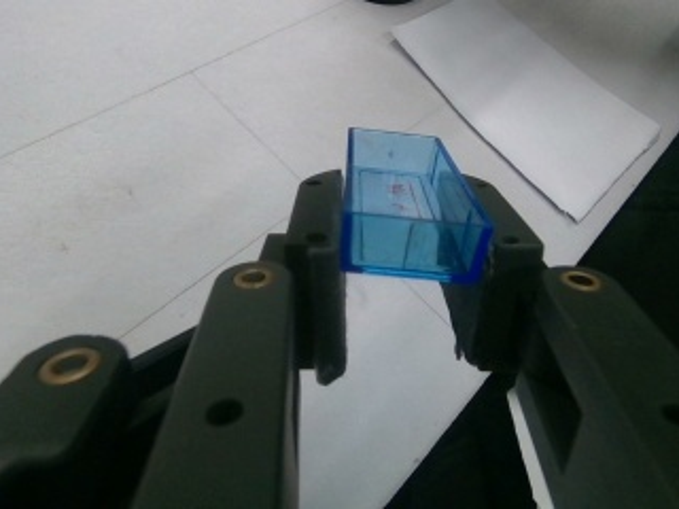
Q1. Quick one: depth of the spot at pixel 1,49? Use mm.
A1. From the lens, the spot at pixel 1,49 is about 215 mm away.

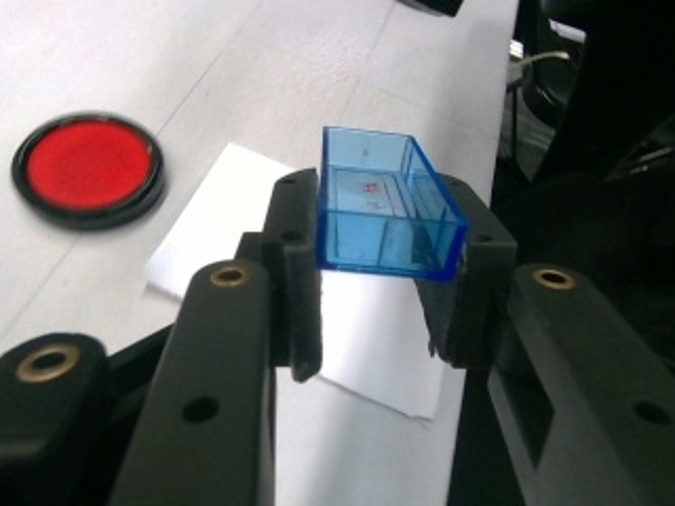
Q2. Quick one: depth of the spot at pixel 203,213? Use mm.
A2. From the lens, the spot at pixel 203,213 is about 238 mm away.

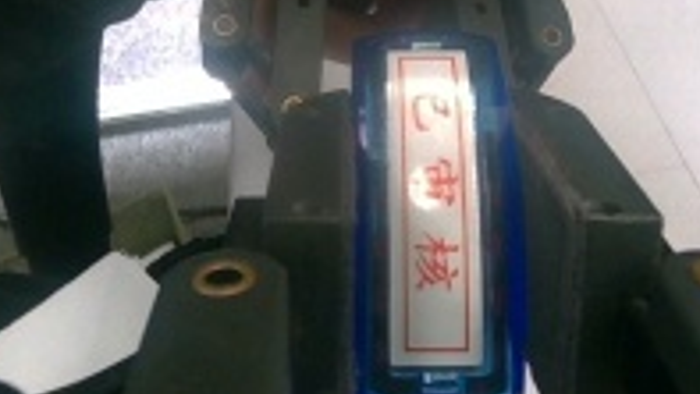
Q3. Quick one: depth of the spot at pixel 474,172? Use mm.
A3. From the lens, the spot at pixel 474,172 is about 88 mm away.

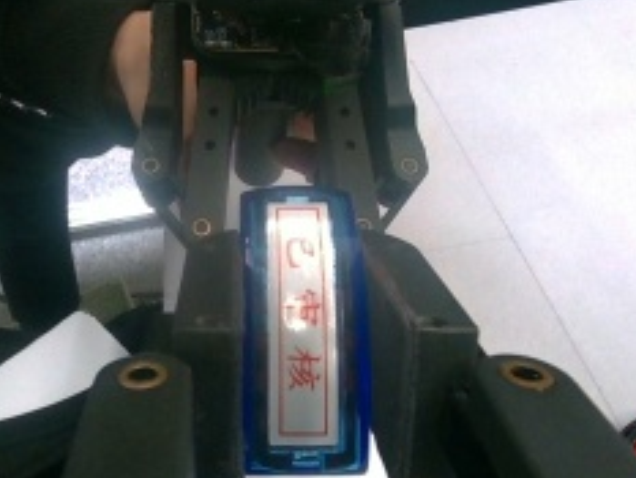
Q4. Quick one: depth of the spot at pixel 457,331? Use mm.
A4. From the lens, the spot at pixel 457,331 is about 75 mm away.

